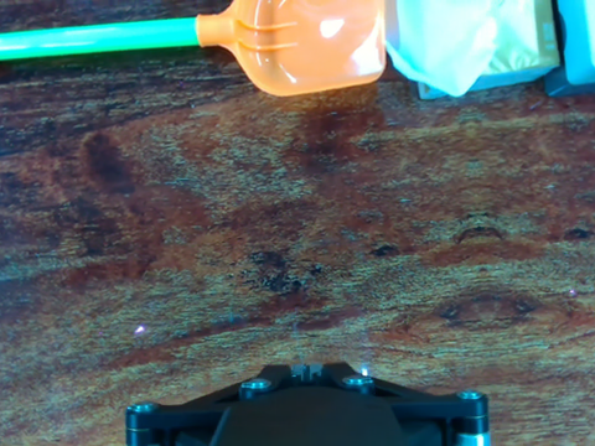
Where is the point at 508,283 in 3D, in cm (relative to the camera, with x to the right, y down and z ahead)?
(16.6, 4.7, 43.6)

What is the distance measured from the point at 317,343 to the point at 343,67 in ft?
0.700

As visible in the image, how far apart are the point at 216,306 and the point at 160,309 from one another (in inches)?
1.78

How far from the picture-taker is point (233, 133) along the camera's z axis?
0.451 metres

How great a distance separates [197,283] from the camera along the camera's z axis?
45.1 centimetres

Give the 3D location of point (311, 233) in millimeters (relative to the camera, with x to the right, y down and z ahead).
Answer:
(11, 8, 446)

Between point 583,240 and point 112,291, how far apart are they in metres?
0.375

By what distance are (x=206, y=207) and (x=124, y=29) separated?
0.481ft

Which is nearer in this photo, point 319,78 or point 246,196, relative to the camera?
point 319,78

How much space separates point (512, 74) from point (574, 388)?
0.245 metres

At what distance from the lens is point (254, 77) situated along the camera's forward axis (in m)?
0.427

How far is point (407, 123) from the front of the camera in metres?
0.441

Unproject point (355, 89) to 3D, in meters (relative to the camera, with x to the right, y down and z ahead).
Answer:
(0.046, -0.106, 0.444)

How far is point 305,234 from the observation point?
44.7 cm

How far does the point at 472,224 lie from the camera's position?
1.435 feet

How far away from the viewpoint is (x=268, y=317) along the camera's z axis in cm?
44.8

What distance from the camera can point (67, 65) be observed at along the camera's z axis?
1.503 feet

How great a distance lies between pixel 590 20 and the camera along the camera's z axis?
0.350m

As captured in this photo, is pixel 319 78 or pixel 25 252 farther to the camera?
pixel 25 252

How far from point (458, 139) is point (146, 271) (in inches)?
10.60
